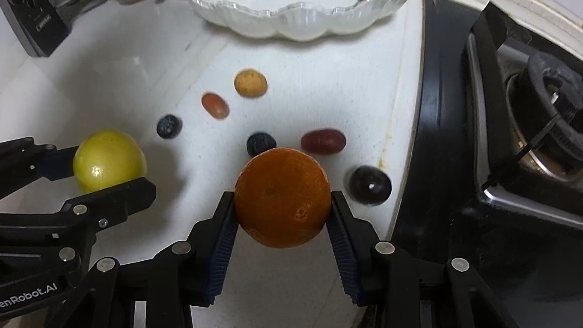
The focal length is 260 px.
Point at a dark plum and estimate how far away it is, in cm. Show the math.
Position in the image: (369, 186)
Edges: (363, 204), (376, 167)
Size in the image = sqrt((376 - 363)**2 + (204 - 167)**2) = 39 px
Real size ~ 2.4 cm
Distance = focal length * real size / size in the image = 260 * 2.4 / 39 = 16.0 cm
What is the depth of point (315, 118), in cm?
21.2
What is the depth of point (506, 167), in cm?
12.0
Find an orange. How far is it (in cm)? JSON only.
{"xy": [283, 198], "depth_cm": 10.0}
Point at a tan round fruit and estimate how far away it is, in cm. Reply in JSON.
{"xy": [251, 84], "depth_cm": 21.5}
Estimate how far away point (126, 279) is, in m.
0.06
